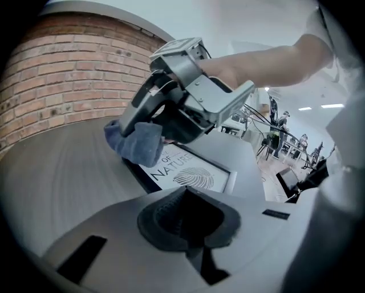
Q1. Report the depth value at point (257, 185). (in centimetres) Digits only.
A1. 15.4

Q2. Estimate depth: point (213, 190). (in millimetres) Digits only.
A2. 129

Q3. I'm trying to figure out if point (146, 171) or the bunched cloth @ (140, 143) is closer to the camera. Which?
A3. bunched cloth @ (140, 143)

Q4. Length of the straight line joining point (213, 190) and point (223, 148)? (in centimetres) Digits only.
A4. 22.6

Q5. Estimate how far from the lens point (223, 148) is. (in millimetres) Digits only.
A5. 318

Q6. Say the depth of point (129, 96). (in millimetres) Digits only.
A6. 515

